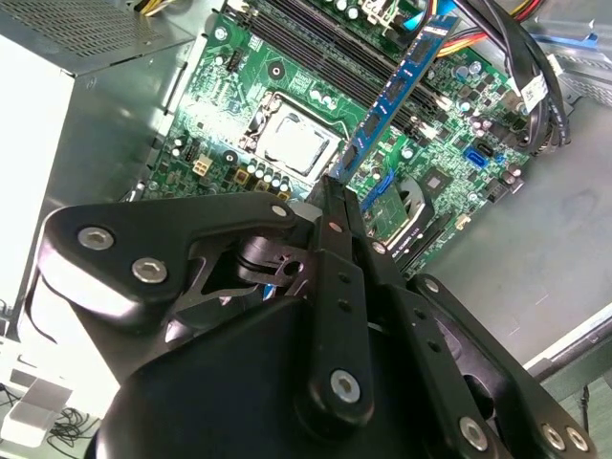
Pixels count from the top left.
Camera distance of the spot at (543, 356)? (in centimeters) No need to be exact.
approx. 18 cm
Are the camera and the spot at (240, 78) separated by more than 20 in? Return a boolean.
false
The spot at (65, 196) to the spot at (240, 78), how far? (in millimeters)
approx. 142 mm
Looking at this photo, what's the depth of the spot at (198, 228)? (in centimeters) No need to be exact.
approx. 9 cm
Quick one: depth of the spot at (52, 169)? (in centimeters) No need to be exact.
approx. 15 cm
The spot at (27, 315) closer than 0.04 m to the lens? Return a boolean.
false
